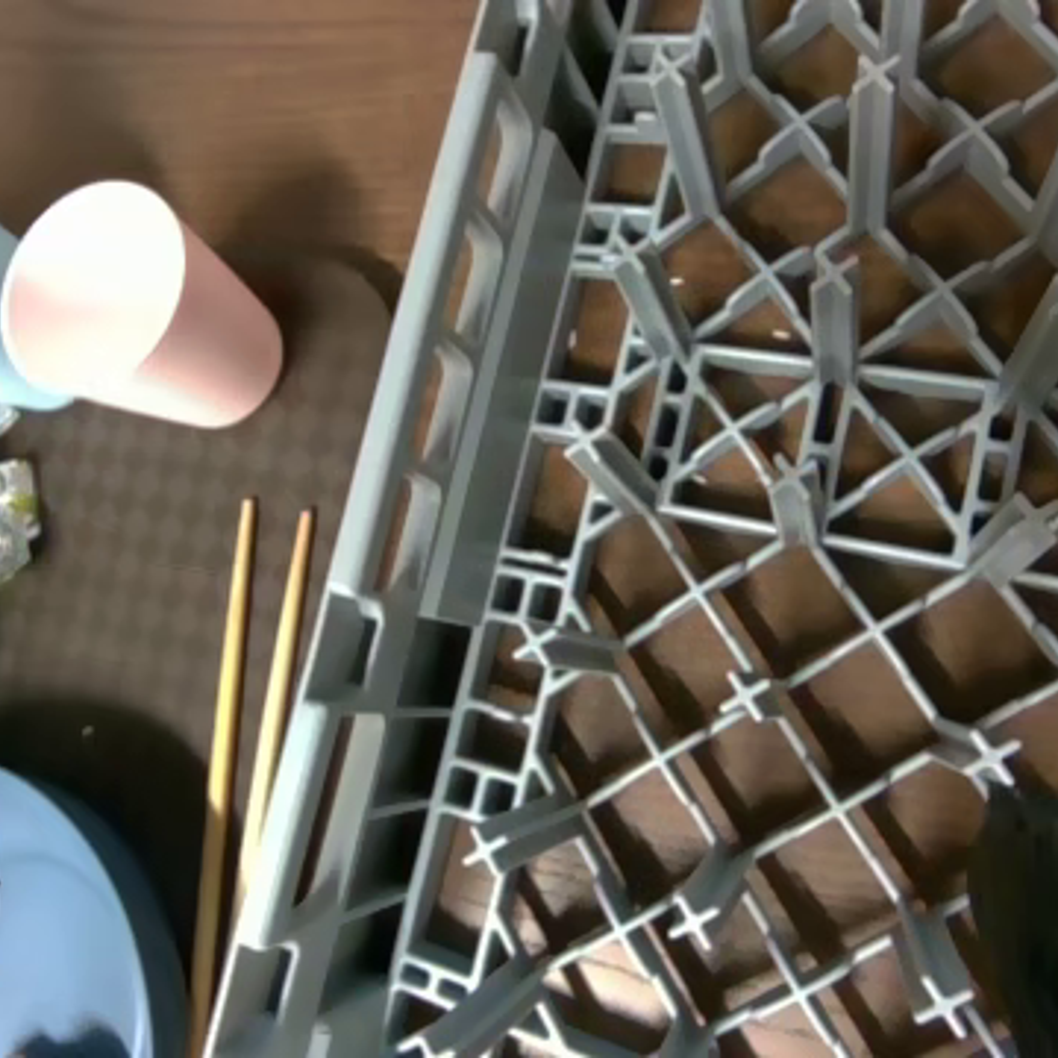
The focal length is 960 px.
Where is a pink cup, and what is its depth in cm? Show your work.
Position in the image: (89, 292)
Opposite edges: (12, 265), (279, 336)
Apparent size = √((279 - 12)² + (336 - 265)²) = 276 px
Actual size ≈ 9.6 cm
Distance = focal length × actual size / apparent size = 960 × 9.6 / 276 = 33.4 cm
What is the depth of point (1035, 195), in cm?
29.7
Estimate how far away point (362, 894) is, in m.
0.300
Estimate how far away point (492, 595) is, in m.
0.329
